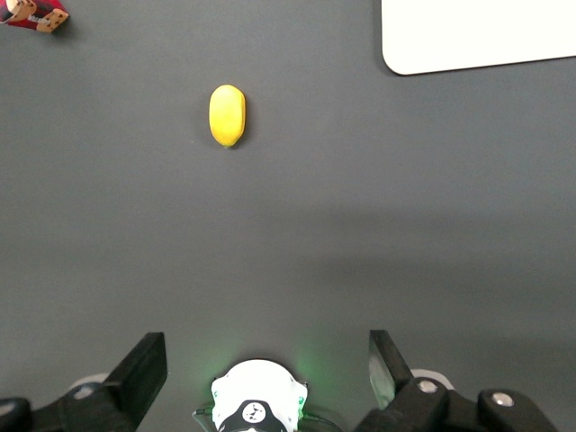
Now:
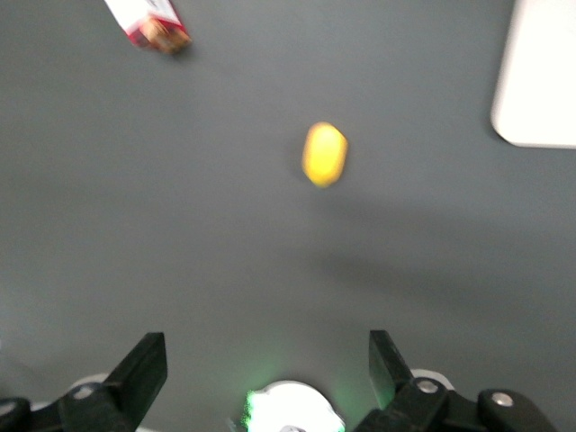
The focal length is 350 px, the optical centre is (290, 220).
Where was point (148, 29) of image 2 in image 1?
[13, 3]
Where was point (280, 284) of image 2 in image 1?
[215, 259]
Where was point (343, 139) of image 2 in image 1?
[244, 97]
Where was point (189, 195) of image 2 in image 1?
[103, 183]
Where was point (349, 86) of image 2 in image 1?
[240, 43]
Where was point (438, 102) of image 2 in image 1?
[328, 45]
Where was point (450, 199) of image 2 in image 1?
[360, 140]
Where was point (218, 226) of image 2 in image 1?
[139, 210]
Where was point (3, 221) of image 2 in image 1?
out of view
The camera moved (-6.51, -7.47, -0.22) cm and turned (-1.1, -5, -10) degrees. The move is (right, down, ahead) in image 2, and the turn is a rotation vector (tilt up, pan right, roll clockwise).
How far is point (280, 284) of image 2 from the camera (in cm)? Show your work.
Same point in image 1: (215, 259)
Lens distortion: small
With the camera's turn undone = (215, 259) rotated by (1.1, 5, 10) degrees = (241, 241)
Parallax in y = 241 - 284 = -43 px
Pixels from centre = 241 - 220 = 21 px
Depth = (focal length * move down - pixels from centre * move ahead) / parallax = (350 * (-7.47) - 21 * (-0.22)) / (-43) = (-2614.5 - (-4.62)) / (-43) = -2609.88 / (-43) = 60.7 cm
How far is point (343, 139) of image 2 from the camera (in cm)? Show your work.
Same point in image 1: (244, 97)
Lens distortion: small
With the camera's turn undone = (244, 97) rotated by (1.1, 5, 10) degrees = (297, 87)
Parallax in y = 87 - 139 = -52 px
Pixels from centre = 87 - 220 = -133 px
Depth = (focal length * move down - pixels from centre * move ahead) / parallax = (350 * (-7.47) - (-133) * (-0.22)) / (-52) = (-2614.5 - 29.26) / (-52) = -2643.76 / (-52) = 50.8 cm
